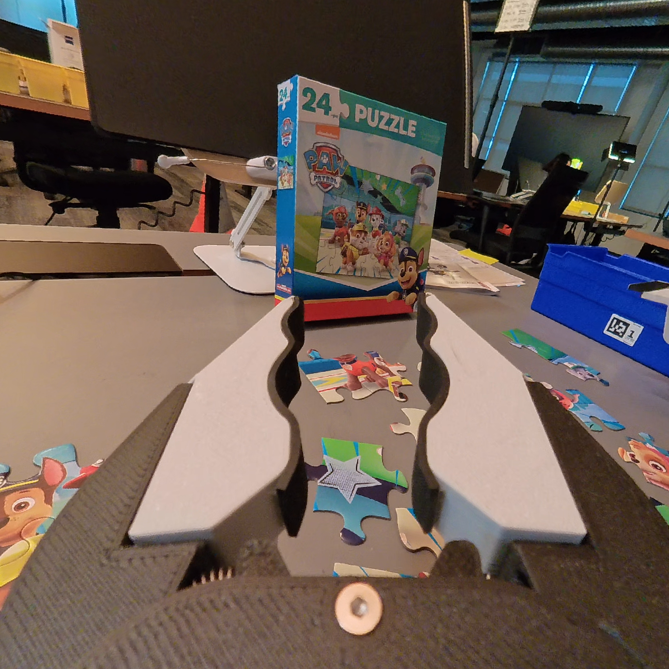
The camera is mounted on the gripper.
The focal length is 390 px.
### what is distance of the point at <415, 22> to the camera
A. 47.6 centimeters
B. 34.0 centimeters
A

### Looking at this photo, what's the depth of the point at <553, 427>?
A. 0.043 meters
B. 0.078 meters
B

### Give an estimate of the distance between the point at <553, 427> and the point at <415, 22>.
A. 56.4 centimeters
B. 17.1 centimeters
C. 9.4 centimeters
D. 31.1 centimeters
A

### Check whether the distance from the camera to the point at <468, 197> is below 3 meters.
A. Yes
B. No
A

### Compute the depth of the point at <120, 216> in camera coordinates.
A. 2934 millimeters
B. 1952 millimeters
A

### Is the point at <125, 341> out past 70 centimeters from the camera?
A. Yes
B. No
B

